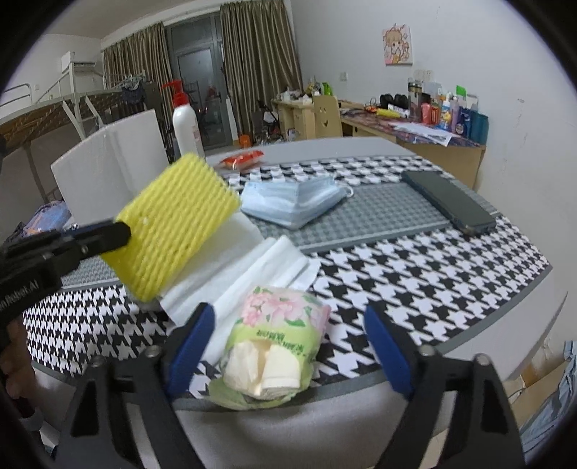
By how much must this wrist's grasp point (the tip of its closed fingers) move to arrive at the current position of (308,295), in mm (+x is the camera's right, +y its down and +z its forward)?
(11, -6, 5)

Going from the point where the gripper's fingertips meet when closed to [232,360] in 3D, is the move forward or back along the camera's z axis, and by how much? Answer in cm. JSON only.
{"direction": "back", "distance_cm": 2.8}

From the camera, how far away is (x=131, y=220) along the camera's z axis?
0.127 m

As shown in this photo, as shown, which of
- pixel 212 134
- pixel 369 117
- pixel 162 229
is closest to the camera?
pixel 162 229

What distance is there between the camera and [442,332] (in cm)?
12.2

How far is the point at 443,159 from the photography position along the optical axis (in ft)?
2.038

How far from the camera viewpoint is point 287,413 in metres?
0.099

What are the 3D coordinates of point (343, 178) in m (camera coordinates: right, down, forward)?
(0.083, -0.103, 0.317)

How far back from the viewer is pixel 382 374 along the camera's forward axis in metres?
0.109

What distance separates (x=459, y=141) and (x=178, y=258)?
92.8 cm

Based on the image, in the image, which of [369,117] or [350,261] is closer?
[350,261]

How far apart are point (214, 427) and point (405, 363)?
110 mm

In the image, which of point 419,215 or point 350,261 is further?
point 419,215

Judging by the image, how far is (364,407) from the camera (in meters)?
0.095

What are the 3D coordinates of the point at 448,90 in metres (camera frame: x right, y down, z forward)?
(0.804, -0.780, 0.677)

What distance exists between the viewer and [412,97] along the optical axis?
31.70 inches

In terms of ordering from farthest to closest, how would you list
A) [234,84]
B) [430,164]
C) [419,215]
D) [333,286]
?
1. [234,84]
2. [430,164]
3. [419,215]
4. [333,286]

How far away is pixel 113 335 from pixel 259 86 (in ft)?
12.419

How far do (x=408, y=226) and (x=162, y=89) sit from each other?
398.0cm

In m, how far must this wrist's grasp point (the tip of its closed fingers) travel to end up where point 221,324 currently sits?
0.050

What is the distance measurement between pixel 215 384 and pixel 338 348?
0.257 feet

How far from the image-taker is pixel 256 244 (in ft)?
0.630

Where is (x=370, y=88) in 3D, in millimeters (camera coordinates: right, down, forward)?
(651, -1248, 1340)

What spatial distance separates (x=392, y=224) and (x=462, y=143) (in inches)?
29.32

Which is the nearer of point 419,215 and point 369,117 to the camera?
point 419,215

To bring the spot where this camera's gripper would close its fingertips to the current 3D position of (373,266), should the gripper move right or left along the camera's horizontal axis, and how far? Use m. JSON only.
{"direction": "right", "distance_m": 0.071}

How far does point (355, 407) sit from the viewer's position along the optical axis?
9.7 cm
